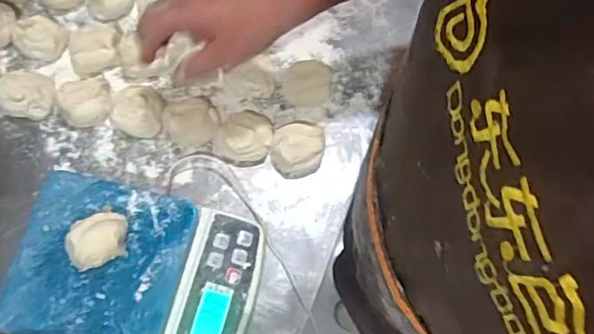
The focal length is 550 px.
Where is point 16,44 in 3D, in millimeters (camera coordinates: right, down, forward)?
(-304, -133, 595)

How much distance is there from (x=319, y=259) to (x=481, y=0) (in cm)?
33.0

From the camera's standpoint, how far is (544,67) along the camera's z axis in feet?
0.757

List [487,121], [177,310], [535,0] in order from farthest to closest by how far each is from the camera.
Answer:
[177,310], [487,121], [535,0]

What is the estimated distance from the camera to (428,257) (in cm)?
33.9

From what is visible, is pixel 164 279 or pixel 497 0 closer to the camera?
pixel 497 0

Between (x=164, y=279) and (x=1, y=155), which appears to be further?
(x=1, y=155)

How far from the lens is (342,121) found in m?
0.587

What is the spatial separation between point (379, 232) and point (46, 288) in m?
0.297

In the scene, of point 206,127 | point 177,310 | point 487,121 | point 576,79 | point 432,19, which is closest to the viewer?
point 576,79

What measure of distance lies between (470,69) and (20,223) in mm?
473

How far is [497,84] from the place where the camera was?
0.259 m

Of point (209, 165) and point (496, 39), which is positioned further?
point (209, 165)

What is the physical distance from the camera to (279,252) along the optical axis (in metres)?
0.539

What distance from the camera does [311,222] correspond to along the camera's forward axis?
1.810 ft

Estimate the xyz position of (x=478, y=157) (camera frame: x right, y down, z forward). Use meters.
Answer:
(0.090, -0.005, 0.273)

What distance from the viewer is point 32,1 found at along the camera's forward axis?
633 millimetres

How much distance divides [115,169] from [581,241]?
466mm

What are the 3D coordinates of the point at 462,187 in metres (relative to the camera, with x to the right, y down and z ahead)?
(0.088, 0.011, 0.290)

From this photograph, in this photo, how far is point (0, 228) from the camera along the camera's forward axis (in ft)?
1.812

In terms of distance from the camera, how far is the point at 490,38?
26.3cm

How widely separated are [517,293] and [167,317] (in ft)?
1.049

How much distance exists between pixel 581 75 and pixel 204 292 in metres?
0.374
